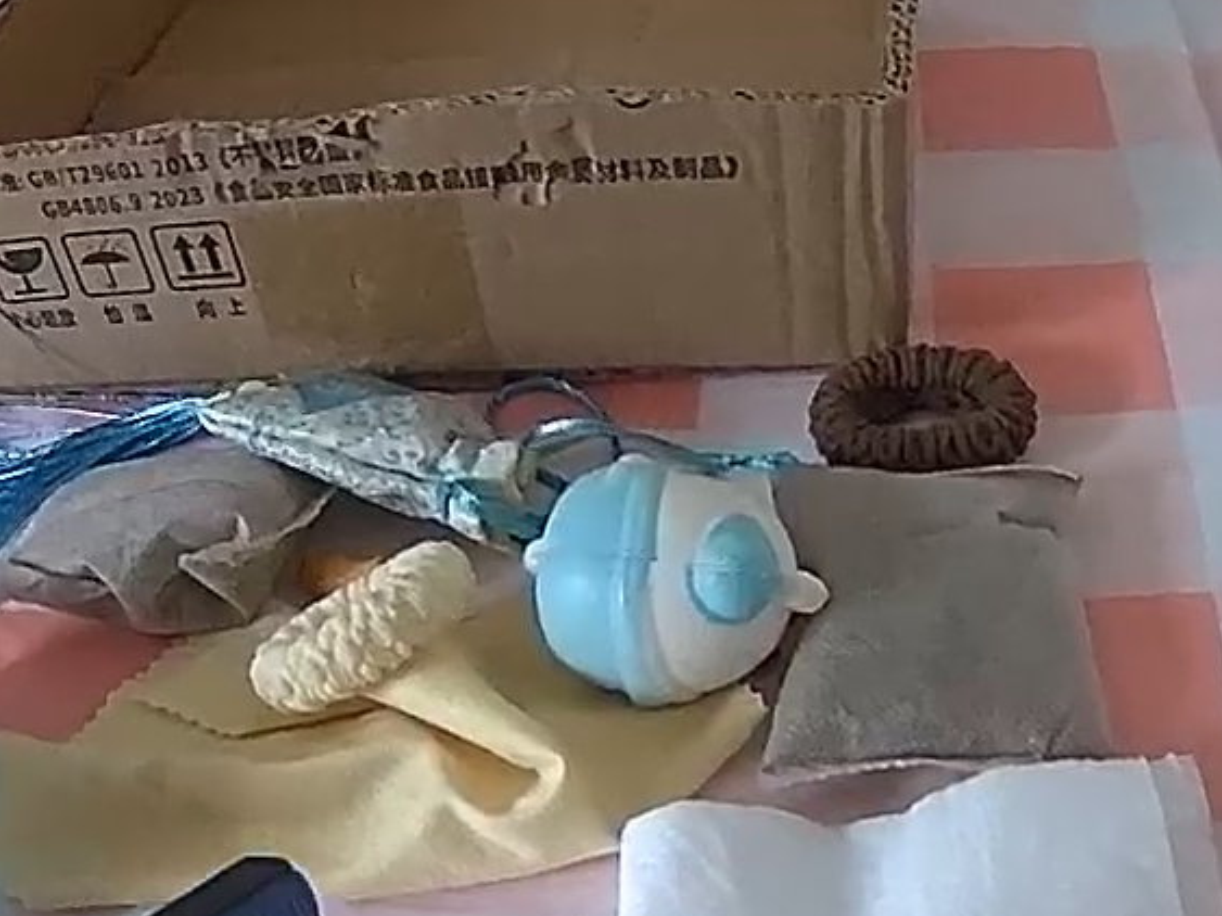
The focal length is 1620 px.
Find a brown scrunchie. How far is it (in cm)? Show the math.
Location: (925, 406)
Opposite edges: (810, 408), (1036, 408)
Size in the image = 1036 - 810 = 226 px
Physical size: about 5.0 cm
Distance from the camera = focal length * physical size / size in the image = 1620 * 5.0 / 226 = 35.8 cm
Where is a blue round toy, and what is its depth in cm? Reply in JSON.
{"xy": [665, 576], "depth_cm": 29.3}
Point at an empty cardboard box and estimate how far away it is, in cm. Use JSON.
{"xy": [469, 196], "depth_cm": 34.4}
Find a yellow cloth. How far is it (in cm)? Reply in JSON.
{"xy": [339, 782], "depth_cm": 29.2}
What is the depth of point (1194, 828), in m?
0.284
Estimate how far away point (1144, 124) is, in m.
0.462
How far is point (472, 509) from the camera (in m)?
0.331
